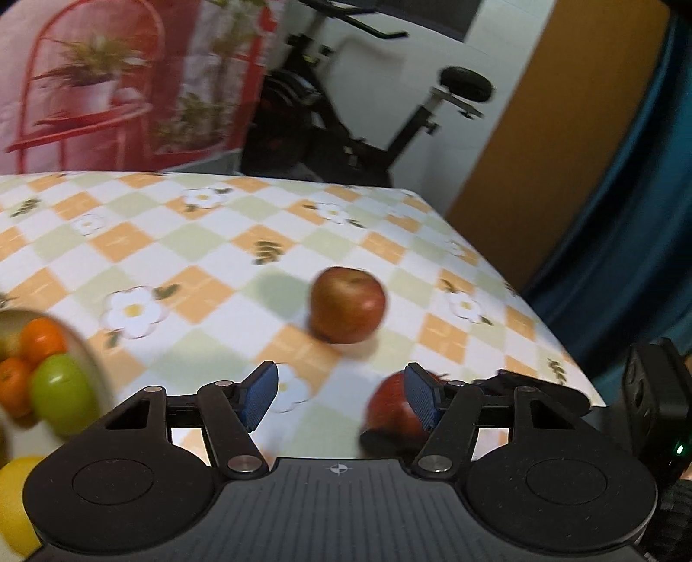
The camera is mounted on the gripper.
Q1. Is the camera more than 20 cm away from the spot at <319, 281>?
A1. yes

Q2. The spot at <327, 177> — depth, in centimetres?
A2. 129.9 cm

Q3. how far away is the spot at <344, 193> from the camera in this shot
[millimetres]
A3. 508 mm

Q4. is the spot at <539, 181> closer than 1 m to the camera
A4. yes

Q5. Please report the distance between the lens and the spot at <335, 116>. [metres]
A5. 1.130 m

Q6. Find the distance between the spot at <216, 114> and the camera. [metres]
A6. 0.981 m

